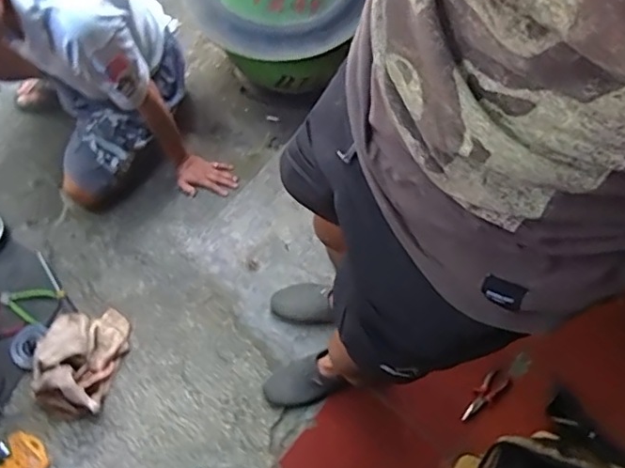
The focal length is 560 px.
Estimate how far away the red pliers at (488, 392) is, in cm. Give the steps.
Edges: (459, 418), (507, 371)
True size across the line of sight ≈ 16.3 cm
Size in pixels = √((507 - 459)² + (418 - 371)²) = 67 px
Distance from the camera = focal length · true size / size in pixels = 560 · 16.3 / 67 = 136.2 cm
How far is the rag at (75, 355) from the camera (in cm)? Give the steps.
Edges: (81, 312), (81, 416)
True size across the line of sight ≈ 25.0 cm
Size in pixels = 416 - 312 = 104 px
Distance from the camera = focal length · true size / size in pixels = 560 · 25.0 / 104 = 134.6 cm
